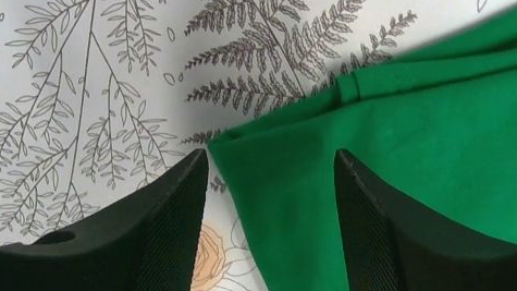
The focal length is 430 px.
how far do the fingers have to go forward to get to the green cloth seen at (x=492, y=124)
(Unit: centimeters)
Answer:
1.4 cm
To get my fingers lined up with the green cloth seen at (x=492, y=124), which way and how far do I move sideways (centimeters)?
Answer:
8.2 cm to the right
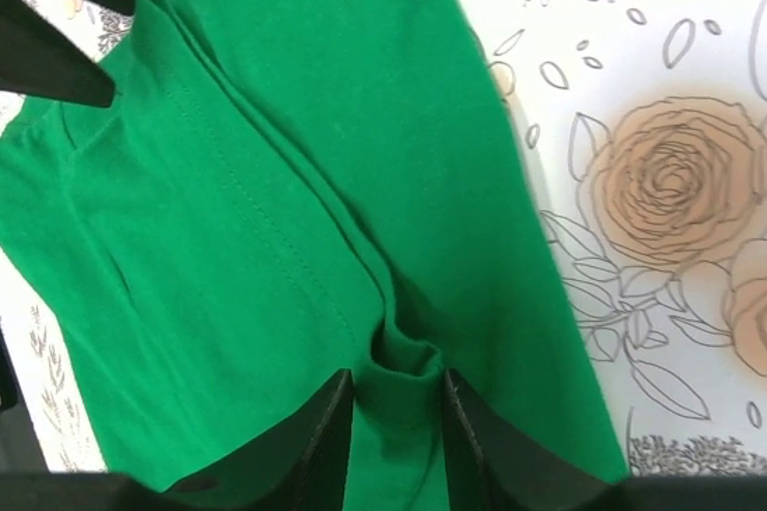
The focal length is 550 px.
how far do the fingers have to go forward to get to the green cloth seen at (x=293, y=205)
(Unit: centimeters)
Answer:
4.5 cm
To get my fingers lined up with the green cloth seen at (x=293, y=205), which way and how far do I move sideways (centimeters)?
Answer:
3.0 cm to the left
